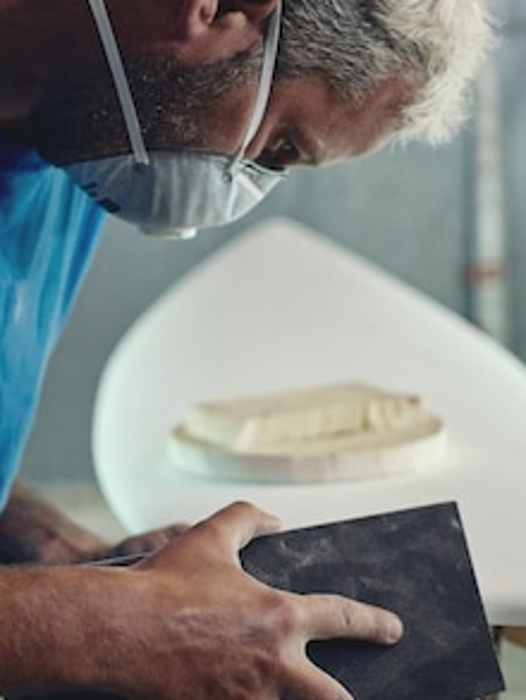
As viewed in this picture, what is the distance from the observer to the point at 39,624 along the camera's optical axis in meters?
0.92

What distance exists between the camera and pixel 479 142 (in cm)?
396

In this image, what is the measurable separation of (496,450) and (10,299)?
79 centimetres

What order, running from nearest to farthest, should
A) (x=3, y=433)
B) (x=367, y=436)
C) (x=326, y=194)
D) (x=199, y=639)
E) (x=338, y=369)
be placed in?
(x=199, y=639) → (x=3, y=433) → (x=367, y=436) → (x=338, y=369) → (x=326, y=194)

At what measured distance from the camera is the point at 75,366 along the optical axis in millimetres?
4077

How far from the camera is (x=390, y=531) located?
1160 mm

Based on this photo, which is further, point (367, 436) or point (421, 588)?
point (367, 436)

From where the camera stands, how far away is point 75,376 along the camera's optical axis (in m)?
4.08

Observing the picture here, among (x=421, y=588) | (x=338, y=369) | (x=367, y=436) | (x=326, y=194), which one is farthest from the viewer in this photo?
(x=326, y=194)

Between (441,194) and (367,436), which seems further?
(441,194)

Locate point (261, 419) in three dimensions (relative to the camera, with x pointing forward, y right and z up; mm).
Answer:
(1832, -2, -85)

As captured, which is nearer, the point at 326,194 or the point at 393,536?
the point at 393,536

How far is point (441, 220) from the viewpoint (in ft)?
13.4

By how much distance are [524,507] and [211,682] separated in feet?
2.37

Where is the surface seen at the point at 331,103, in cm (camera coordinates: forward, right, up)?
(129, 6, 21)

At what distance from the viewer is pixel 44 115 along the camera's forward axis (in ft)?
4.01

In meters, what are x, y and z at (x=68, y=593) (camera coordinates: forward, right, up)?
(0.92, -0.12, -0.15)

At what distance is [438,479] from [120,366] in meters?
0.78

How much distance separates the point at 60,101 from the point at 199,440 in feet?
2.35

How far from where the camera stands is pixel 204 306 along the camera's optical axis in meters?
2.57

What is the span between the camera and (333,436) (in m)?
1.80

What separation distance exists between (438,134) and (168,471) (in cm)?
60

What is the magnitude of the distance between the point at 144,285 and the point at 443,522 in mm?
2927
